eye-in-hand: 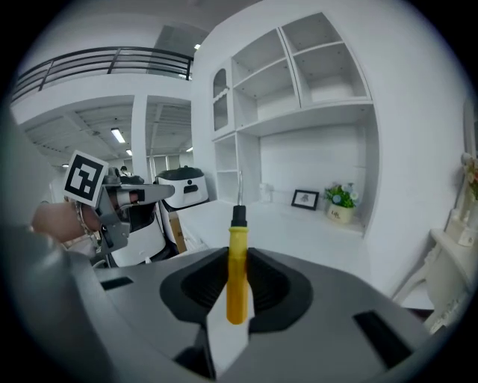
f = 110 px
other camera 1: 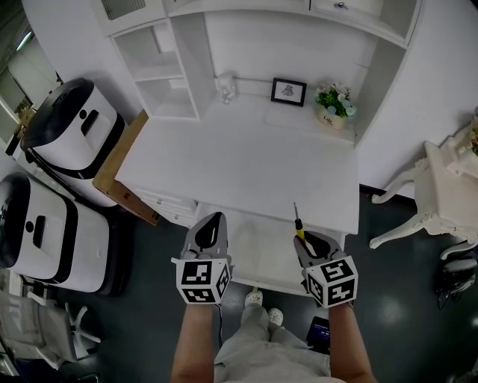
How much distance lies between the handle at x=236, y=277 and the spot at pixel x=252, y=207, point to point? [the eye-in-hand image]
0.658m

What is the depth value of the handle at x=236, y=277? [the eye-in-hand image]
0.094m

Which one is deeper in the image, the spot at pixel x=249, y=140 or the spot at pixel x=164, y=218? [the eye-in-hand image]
The spot at pixel x=164, y=218

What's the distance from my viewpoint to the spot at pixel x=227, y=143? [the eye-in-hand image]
0.909m

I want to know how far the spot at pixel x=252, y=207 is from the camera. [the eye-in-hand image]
0.746m

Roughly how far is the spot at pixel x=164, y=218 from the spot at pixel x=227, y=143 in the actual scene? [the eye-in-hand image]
1.056m

